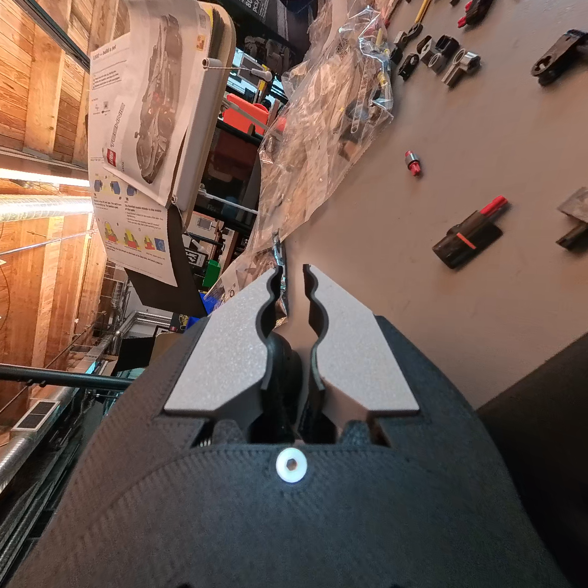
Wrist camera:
[INFO] the beige table near (445, 286) z-depth (centimeters): 12
[INFO] the propped instruction booklet near (143, 127) z-depth (centimeters): 41
[INFO] the spot at (51, 307) z-depth (centimeters): 478
